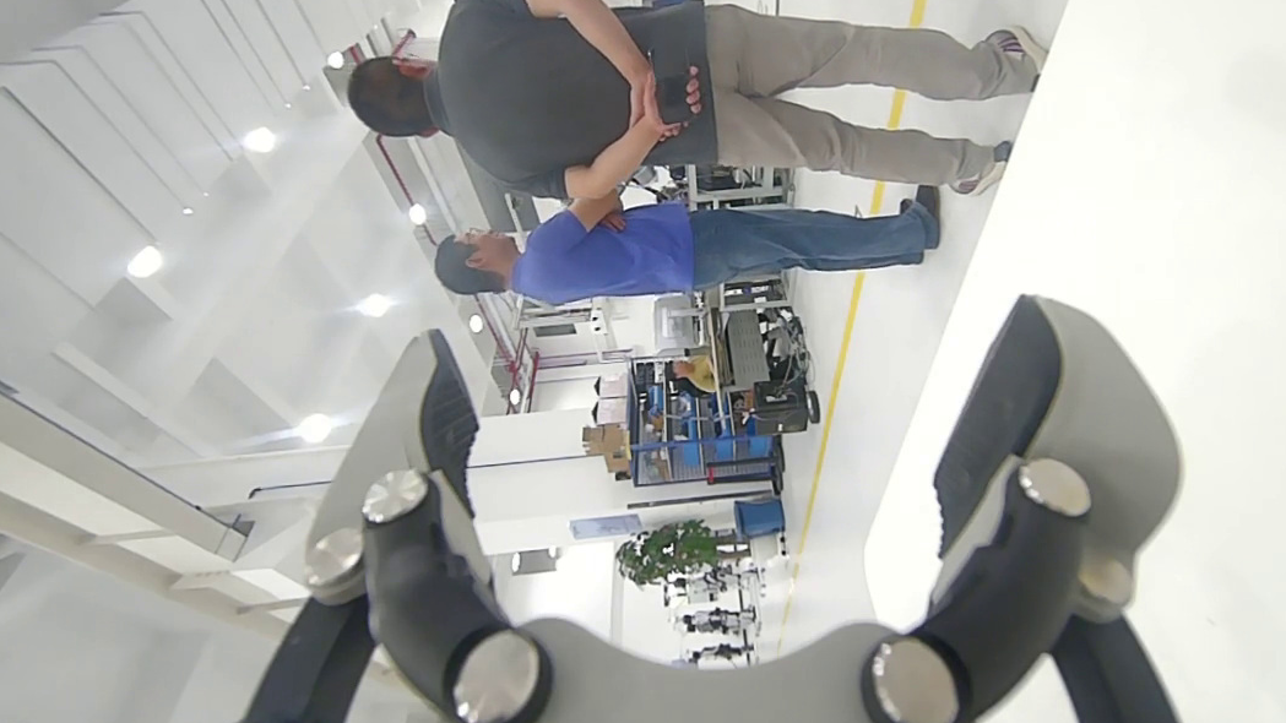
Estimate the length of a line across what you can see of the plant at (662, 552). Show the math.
Actual size ≈ 111.3 cm
Edge pixels: (618, 567), (715, 536)
Apparent size = √((715 − 618)² + (567 − 536)²) = 102 px
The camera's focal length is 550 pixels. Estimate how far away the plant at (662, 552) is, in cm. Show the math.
Distance = focal length × actual size ÷ apparent size = 550 × 111.3 ÷ 102 = 600.1 cm
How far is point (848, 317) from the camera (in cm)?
317.0
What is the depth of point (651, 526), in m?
5.967
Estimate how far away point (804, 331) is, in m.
4.397
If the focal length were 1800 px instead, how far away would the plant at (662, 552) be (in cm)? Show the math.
Distance = focal length × actual size ÷ apparent size = 1800 × 111.3 ÷ 102 = 1964.1 cm
